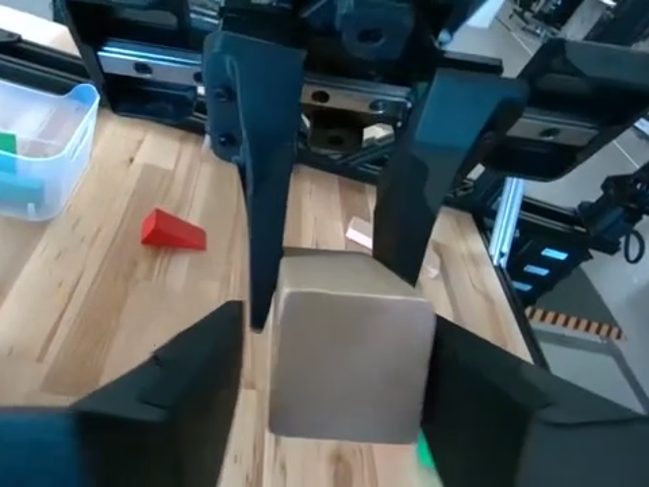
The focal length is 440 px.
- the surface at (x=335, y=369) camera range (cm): 8.4
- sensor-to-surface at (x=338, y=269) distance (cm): 10.8
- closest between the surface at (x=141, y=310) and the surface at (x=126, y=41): surface at (x=126, y=41)
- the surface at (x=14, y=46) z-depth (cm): 54.2
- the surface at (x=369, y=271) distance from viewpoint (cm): 11.0
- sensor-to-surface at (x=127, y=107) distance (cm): 16.1
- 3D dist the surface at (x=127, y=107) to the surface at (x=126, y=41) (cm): 2.7
